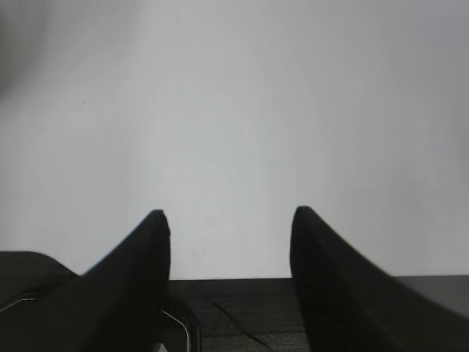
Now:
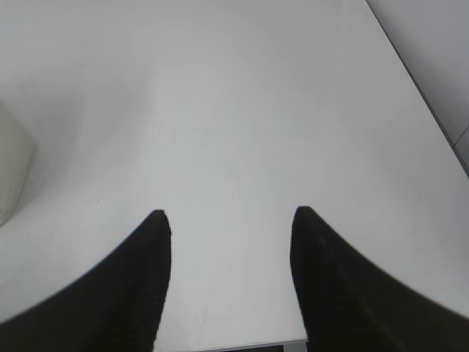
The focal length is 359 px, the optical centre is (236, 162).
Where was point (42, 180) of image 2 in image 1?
[6, 67]
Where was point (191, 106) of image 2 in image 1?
out of view
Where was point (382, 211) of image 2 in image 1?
[413, 149]
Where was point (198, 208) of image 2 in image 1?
[199, 125]
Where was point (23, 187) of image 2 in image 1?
out of view
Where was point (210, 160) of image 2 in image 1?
[217, 62]
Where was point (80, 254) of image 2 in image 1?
[61, 167]
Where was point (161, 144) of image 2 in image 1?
[155, 31]
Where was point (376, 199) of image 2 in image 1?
[409, 132]
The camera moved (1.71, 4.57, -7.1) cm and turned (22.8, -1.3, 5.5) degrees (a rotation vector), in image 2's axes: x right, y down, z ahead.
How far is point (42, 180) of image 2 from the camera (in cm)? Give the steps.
In image 1: (6, 67)
Lens distortion: small
With the camera's turn undone = (6, 67) rotated by (-22.8, 1.3, -5.5) degrees = (19, 234)
Disparity in y = 234 - 180 = 54 px
Pixels from centre = 234 - 162 = 72 px
Depth = (focal length · move down - pixels from centre · move ahead) / disparity = (359 · 4.57 - 72 · (-7.1)) / 54 = (1640.63 - (-511.2)) / 54 = 2151.83 / 54 = 39.8 cm
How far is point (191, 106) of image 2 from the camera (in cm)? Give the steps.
In image 1: out of view, so can't triangulate
Depth ≈ 45.3 cm
